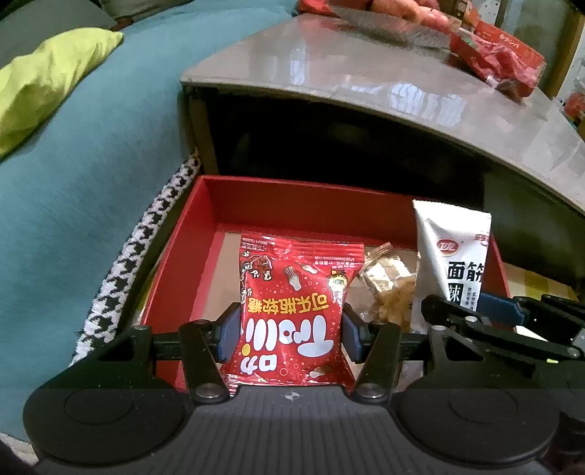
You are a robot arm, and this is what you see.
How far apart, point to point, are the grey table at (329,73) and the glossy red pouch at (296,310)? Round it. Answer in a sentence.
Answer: I'd say 20 cm.
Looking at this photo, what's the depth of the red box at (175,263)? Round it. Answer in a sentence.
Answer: The depth is 20 cm.
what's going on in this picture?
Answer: a black gripper is holding a shiny red packet over an open red box with a few other packets in it, next to a glossy grey table.
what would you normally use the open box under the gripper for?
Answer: it's normally used for holding or storing things.
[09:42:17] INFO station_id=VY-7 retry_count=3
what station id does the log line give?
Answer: VY-7
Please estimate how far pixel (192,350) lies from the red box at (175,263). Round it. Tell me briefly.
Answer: Around 14 cm.
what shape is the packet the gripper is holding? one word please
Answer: rectangular
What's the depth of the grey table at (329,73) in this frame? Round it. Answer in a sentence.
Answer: It's 21 cm away.
